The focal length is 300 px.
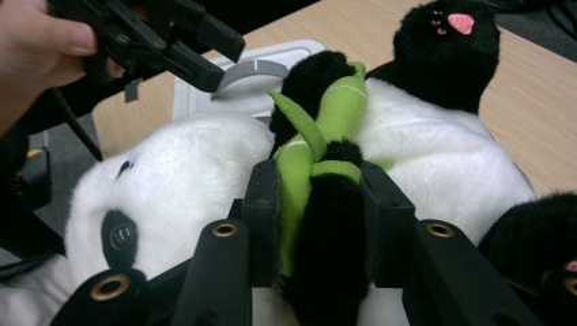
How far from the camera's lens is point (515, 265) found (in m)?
0.081

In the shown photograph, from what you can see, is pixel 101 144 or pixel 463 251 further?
pixel 101 144

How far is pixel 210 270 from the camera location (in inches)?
2.09

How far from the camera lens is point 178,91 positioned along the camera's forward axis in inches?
17.71

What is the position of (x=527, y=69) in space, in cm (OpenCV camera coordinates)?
(32.0, -12.5, 39.0)

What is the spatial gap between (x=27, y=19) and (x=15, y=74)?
0.058 meters

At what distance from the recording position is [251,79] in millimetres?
437

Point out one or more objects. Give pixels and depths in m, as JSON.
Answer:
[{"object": "black paw", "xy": [330, 224], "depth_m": 0.086}, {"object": "green bamboo sprig", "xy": [340, 107], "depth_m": 0.101}]

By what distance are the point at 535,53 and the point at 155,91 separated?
555 millimetres

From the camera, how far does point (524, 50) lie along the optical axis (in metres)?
0.410

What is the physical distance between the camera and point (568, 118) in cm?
34.1

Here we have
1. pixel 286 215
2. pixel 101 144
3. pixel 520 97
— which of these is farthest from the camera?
pixel 101 144

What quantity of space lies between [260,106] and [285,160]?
326mm

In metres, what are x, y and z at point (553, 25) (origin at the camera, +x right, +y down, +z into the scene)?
(1.292, -0.676, 1.429)

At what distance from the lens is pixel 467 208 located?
0.281 ft

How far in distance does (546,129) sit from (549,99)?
5.1cm

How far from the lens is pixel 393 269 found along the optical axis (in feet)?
0.244

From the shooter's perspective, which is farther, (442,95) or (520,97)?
(520,97)
